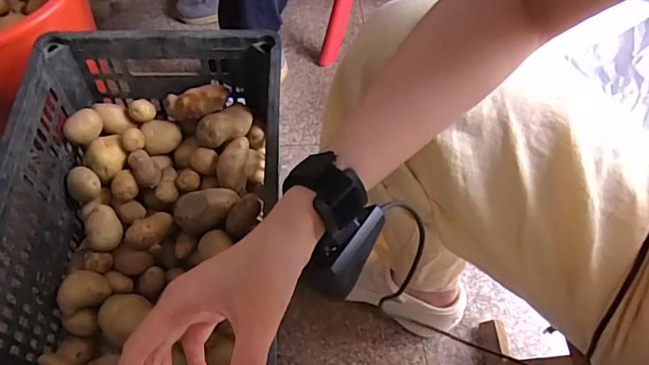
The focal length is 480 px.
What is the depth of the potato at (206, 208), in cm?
70.8
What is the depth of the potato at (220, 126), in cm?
73.6
